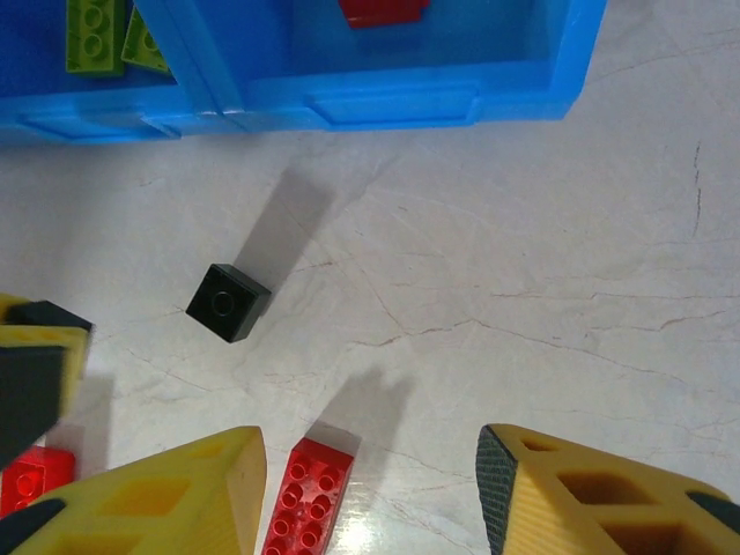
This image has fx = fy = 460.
> Split the photo with one vertical cut so the red lego located at (317, 473) and the lime-green lego located at (96, 22) land in different parts: is the lime-green lego located at (96, 22) in the left or right part?
left
> Treated as a south-up map, would the single-stud cube located at (229, 301) lie to the south of the lime-green lego located at (96, 22)?
no
> Which object has less sideways clearance from the picture's left border, the red lego located at (317, 473) or the lime-green lego located at (96, 22)?
the lime-green lego
